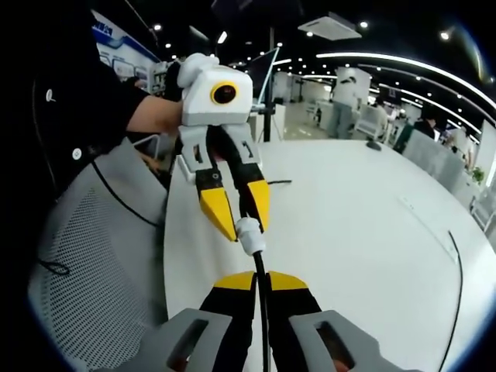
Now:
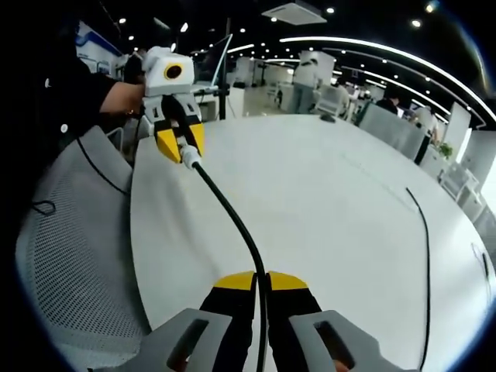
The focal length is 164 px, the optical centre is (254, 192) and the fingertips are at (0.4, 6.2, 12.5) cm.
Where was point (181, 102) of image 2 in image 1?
[234, 138]
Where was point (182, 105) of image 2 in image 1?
[235, 144]
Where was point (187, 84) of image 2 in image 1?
[244, 112]
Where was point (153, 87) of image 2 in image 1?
[195, 113]
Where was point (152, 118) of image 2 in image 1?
[192, 164]
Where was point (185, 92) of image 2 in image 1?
[239, 123]
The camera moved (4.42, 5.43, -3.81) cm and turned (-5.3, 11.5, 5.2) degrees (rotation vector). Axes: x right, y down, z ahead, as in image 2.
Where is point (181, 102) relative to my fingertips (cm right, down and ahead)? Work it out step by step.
In image 1: (234, 138)
Lens distortion: too large to triangulate
Estimated depth ≈ 20.3 cm
Right of the camera ≈ -10.9 cm
Down from the camera ≈ -13.5 cm
Offset = (right, down, depth) − fingertips = (-10.9, -13.5, 20.3) − (0.4, 6.2, 12.5) = (-11.3, -19.7, 7.8) cm
Between the fingers? no
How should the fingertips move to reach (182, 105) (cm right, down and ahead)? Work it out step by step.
In image 1: (235, 144)
Lens distortion: too large to triangulate
Estimated depth ≈ 20.2 cm
Right of the camera ≈ -10.6 cm
Down from the camera ≈ -12.8 cm
Offset = (right, down, depth) − fingertips = (-10.6, -12.8, 20.2) − (0.4, 6.2, 12.5) = (-11.0, -19.0, 7.7) cm
Between the fingers? no
